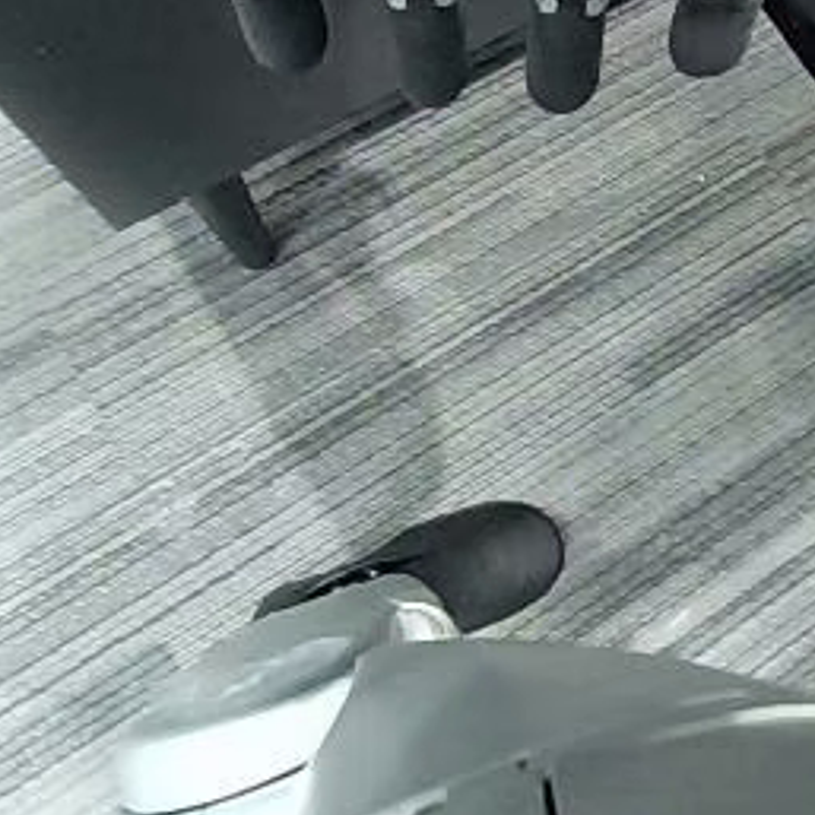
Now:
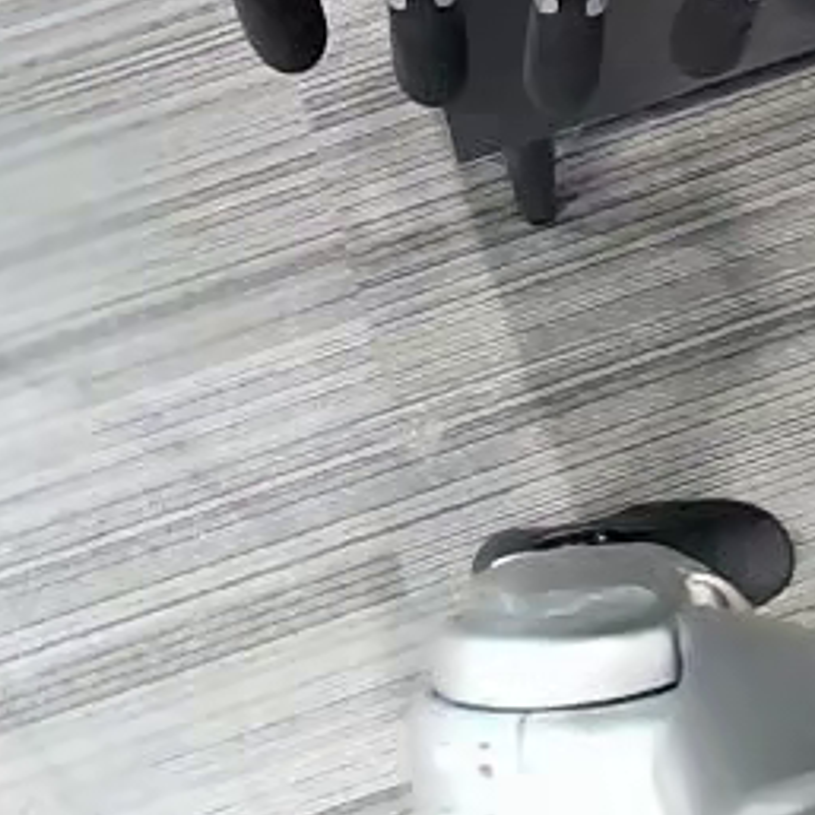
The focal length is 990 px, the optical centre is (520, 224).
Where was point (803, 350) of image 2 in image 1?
[539, 340]
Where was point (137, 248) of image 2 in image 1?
out of view
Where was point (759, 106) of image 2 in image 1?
[457, 114]
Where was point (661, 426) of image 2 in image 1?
[417, 444]
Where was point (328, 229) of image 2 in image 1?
[30, 315]
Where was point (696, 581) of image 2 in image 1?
[406, 612]
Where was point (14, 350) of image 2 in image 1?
out of view
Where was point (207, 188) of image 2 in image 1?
out of view
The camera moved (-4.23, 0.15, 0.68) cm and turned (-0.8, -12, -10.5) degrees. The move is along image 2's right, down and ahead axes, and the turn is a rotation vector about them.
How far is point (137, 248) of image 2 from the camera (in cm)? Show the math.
Same point in image 1: out of view, so can't triangulate
Estimated depth ≈ 61.1 cm
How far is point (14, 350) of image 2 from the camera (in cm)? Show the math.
Same point in image 1: out of view, so can't triangulate
Estimated depth ≈ 59.8 cm
